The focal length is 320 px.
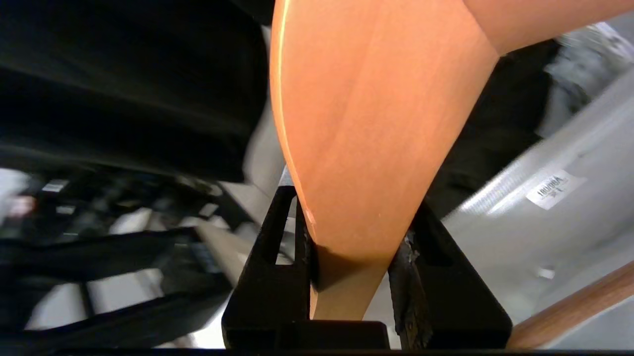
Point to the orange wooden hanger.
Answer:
[366, 148]

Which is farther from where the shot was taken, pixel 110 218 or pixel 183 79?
pixel 110 218

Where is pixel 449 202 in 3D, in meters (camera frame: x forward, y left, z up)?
(0.451, -0.184, -0.036)

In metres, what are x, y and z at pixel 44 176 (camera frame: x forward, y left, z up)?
(0.442, 0.382, 0.001)

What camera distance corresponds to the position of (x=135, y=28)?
0.29 m

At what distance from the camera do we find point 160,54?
30.5 centimetres

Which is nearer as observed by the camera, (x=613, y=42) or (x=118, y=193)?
(x=613, y=42)

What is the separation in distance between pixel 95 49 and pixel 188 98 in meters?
0.09

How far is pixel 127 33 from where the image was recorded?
28.3cm

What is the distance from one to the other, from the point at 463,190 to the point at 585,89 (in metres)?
0.17

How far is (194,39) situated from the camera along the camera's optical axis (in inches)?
12.85

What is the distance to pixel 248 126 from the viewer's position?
1.316 ft

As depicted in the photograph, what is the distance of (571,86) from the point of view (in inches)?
14.82

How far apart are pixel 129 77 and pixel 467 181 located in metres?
0.42

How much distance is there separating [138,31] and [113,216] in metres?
0.33

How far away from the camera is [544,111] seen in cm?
41.7

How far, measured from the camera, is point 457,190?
0.45 m
